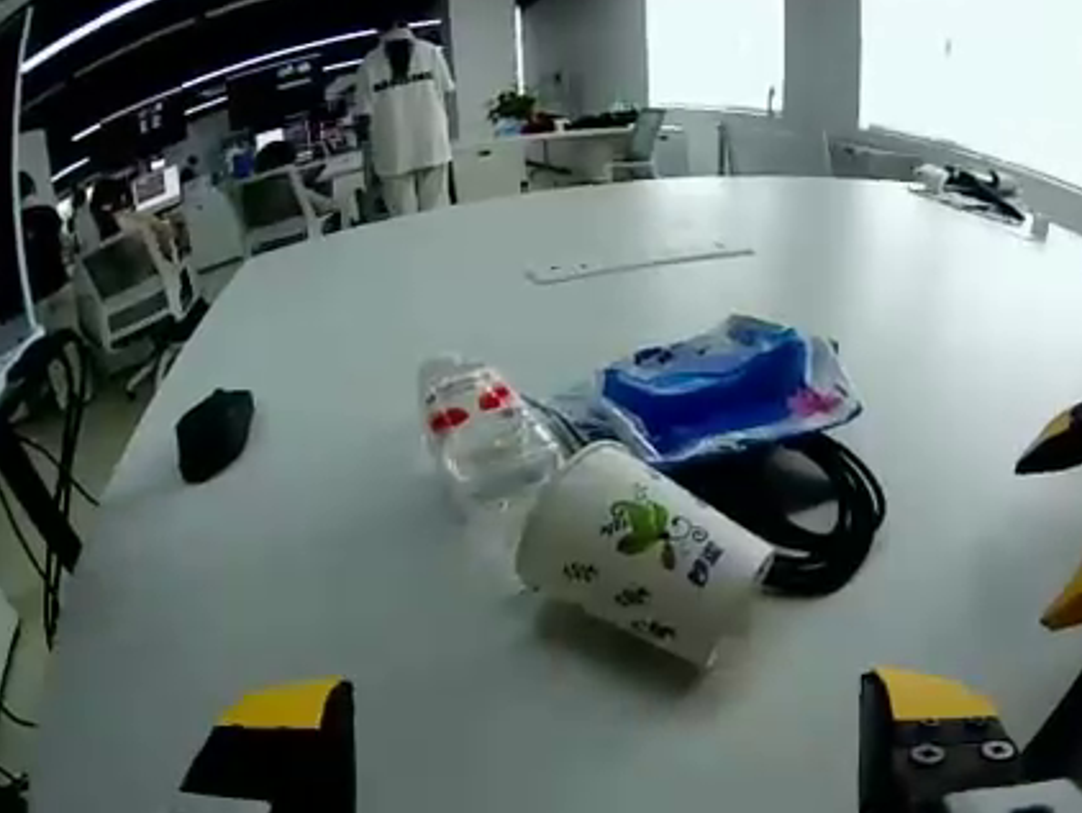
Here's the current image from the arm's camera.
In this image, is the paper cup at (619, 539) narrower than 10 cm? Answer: yes
